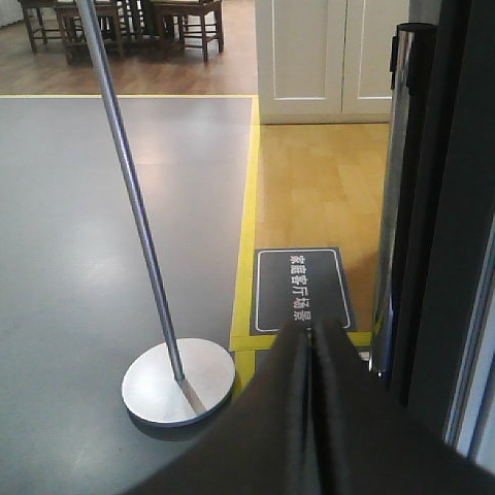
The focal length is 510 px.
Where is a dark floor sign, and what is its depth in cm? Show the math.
Location: (300, 286)
Endpoints: (254, 292), (347, 288)
Size in pixels = √((347 - 254)² + (292 - 288)²) = 93 px
True size ≈ 30.4 cm
Distance = focal length · true size / size in pixels = 510 · 30.4 / 93 = 166.7 cm
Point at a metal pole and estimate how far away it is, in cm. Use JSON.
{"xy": [91, 31], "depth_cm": 82.5}
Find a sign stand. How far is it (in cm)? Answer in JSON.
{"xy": [162, 397], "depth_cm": 124.7}
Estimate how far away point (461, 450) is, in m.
0.39
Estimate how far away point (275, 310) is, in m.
1.59
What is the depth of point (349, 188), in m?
2.33
